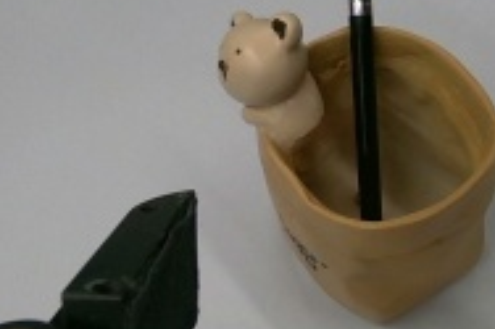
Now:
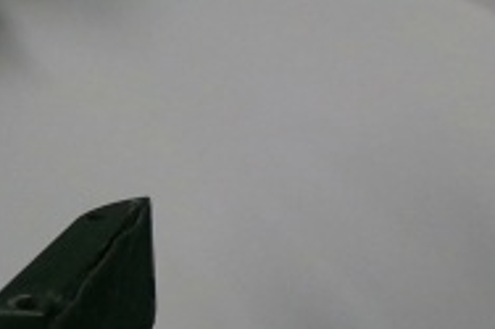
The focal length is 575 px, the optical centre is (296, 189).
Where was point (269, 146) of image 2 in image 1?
out of view
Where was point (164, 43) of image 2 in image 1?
out of view
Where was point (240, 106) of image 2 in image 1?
out of view
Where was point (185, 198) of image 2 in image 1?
out of view
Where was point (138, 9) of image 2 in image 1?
out of view
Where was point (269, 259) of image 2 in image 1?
out of view
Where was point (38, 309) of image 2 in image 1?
on the gripper
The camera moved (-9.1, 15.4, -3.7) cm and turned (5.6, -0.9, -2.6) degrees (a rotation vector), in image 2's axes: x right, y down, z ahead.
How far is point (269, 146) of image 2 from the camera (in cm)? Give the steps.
In image 1: out of view, so can't triangulate
Depth ≈ 22.6 cm
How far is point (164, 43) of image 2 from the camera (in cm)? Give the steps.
In image 1: out of view, so can't triangulate
Depth ≈ 28.4 cm
